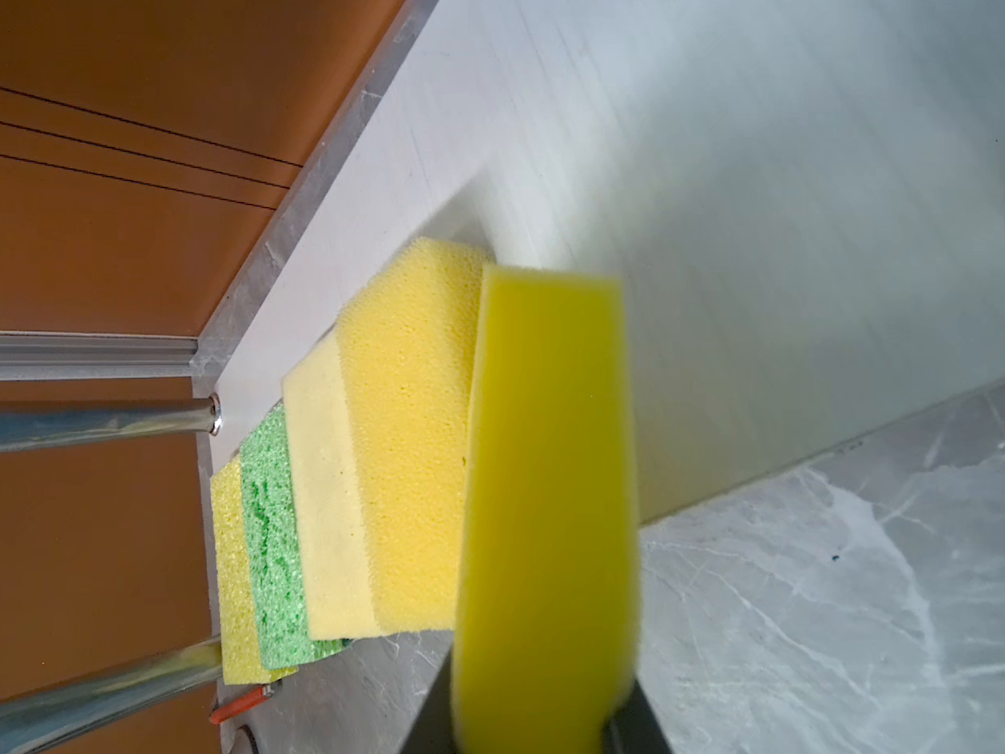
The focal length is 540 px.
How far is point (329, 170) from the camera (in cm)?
43.1
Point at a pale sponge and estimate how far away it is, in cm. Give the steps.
Pixel: (405, 333)
Edge pixels: (380, 630), (415, 241)
Size in the image = sqrt((415 - 380)^2 + (630 - 241)^2) = 391 px
Physical size: about 12.8 cm
Depth = focal length * physical size / size in the image = 540 * 12.8 / 391 = 17.7 cm
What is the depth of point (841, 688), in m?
0.167
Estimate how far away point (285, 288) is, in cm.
32.2
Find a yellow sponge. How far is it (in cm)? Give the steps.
Pixel: (544, 663)
Edge pixels: (462, 552), (638, 565)
Size in the image = sqrt((638 - 462)^2 + (565 - 552)^2) = 176 px
Physical size: about 2.5 cm
Depth = focal length * physical size / size in the image = 540 * 2.5 / 176 = 7.7 cm
